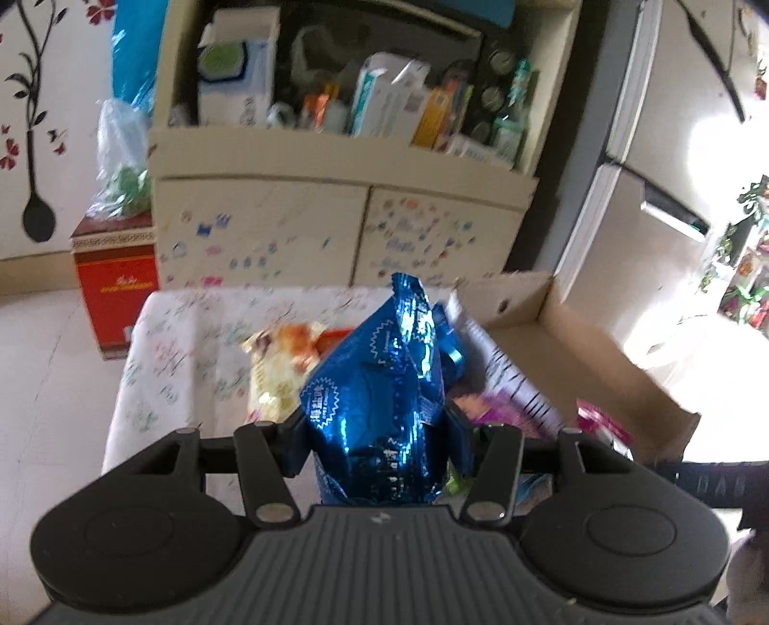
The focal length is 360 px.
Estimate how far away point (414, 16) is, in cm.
36.5
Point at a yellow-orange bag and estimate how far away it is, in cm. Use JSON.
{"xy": [284, 370], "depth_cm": 25.2}
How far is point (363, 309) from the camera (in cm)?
46.5
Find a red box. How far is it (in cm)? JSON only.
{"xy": [116, 289], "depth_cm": 53.6}
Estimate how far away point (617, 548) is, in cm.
4.2
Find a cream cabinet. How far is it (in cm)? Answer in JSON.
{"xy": [337, 159], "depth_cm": 38.8}
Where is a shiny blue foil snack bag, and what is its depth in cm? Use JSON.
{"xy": [385, 385], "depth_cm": 11.4}
